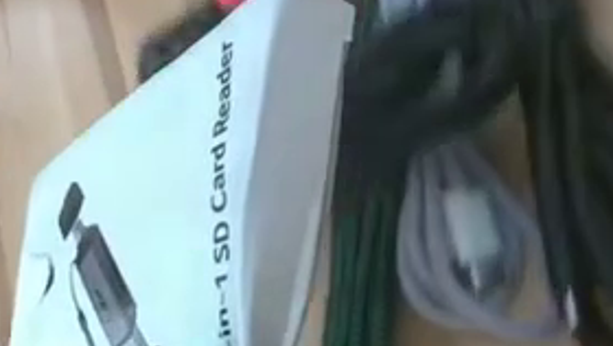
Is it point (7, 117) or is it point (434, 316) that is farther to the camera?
point (7, 117)

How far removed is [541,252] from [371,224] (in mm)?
44

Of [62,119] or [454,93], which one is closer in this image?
[454,93]

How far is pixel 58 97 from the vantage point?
1.145 feet

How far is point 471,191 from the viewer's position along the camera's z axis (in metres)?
0.188

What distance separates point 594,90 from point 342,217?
0.072 metres

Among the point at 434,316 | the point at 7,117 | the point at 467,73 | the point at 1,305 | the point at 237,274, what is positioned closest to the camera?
the point at 237,274

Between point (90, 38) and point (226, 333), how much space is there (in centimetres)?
26.8

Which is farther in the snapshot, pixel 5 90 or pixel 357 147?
pixel 5 90

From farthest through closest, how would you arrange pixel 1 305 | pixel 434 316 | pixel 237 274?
pixel 1 305 → pixel 434 316 → pixel 237 274

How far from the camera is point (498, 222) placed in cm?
18.3

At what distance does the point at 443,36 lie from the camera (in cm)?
16.8

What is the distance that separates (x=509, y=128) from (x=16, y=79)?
11.39 inches

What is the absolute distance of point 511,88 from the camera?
0.518 ft

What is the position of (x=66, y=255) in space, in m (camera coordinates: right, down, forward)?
(-0.057, 0.019, 0.162)

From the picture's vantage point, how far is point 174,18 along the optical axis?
298 mm

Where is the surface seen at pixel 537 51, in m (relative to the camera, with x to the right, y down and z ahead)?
(0.048, -0.025, 0.164)

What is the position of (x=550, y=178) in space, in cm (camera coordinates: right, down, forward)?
(5.0, 0.2, 16.1)

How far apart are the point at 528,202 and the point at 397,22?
53 mm

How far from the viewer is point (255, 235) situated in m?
0.109

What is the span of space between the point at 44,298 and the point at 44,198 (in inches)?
1.17

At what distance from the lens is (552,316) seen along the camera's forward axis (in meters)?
0.170

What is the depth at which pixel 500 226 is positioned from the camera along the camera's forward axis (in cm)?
18.2
